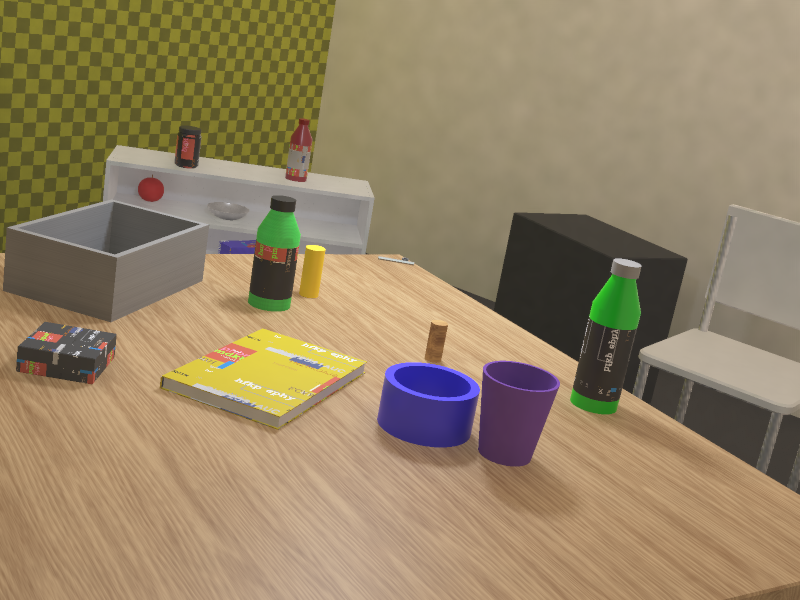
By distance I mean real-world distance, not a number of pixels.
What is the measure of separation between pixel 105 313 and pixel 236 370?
7.81 inches

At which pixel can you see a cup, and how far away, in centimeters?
(514, 410), 99.7 centimeters

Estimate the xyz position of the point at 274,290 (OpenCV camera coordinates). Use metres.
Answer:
(-0.151, -0.011, 1.317)

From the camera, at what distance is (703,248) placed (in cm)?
422.4

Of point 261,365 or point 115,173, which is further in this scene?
point 115,173

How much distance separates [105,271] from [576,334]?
274.8cm

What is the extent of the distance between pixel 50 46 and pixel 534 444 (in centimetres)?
351.3

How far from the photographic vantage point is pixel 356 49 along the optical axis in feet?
16.843

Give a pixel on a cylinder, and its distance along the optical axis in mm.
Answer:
(436, 341), 1243 mm

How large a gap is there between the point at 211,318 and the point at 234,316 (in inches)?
1.21

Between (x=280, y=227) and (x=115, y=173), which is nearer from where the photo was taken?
(x=280, y=227)

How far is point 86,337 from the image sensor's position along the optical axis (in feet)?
3.529

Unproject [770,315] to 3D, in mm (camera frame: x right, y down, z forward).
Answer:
(1076, 45, 3180)

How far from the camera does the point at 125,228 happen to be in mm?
1400

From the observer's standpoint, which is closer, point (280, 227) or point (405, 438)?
point (405, 438)

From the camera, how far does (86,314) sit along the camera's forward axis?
1.207m

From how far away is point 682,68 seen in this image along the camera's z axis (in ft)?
13.706

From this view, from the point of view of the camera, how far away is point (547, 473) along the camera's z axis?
102.1 cm

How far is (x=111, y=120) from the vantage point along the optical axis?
4374 mm
